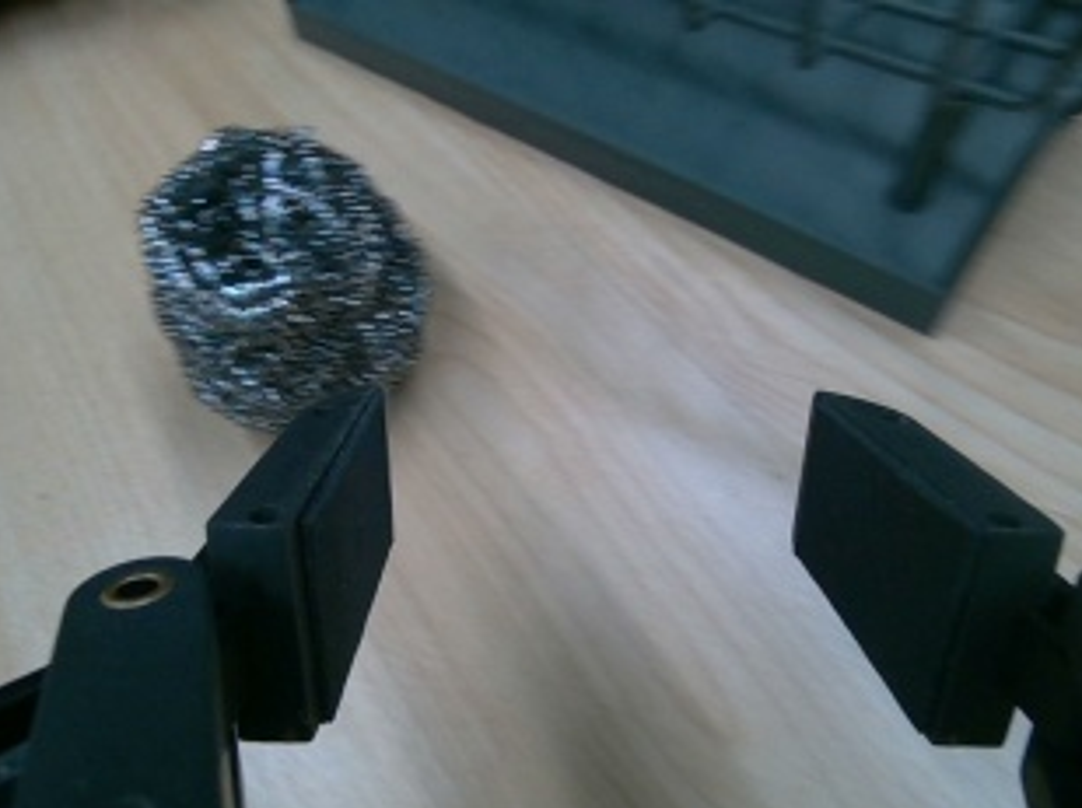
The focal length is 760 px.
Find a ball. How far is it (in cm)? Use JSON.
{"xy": [281, 274], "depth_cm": 15.1}
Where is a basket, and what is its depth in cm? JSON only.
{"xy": [772, 96], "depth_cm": 18.8}
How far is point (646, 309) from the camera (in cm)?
18.4
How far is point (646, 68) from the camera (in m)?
0.202
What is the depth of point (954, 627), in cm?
7.2
